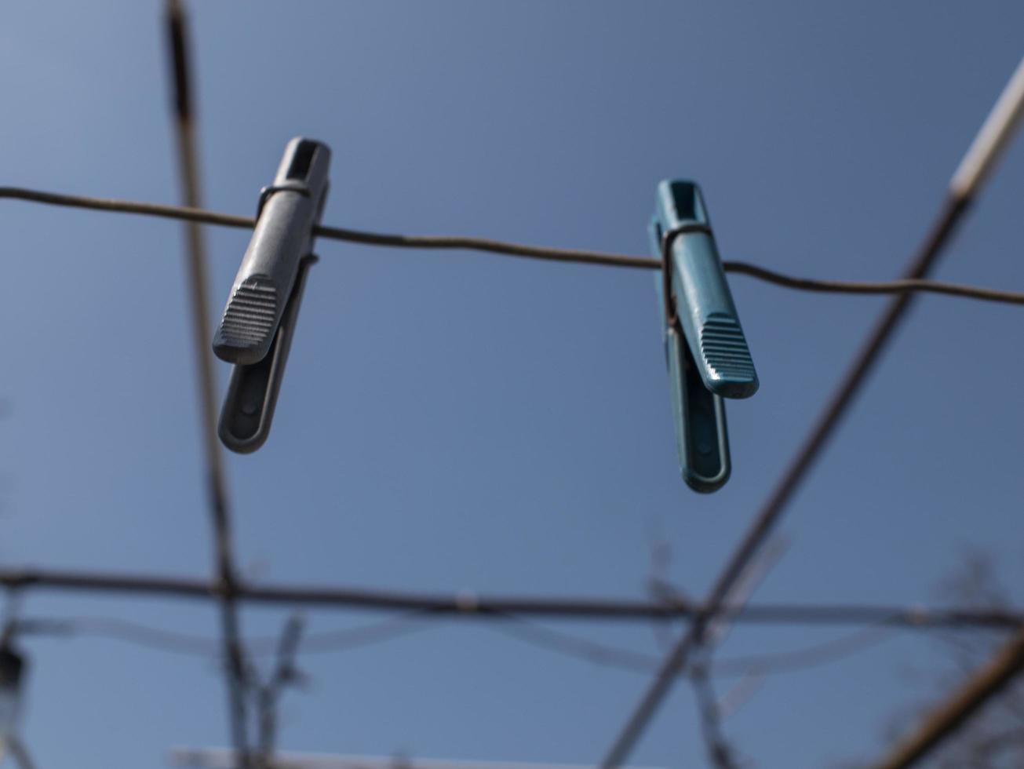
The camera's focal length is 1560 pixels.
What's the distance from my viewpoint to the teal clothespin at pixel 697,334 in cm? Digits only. 32.5
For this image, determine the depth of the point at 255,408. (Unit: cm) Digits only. 32.7
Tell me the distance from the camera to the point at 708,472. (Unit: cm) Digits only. 33.7
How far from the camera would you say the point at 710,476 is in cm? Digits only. 33.6
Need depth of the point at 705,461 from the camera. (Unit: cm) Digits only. 34.0
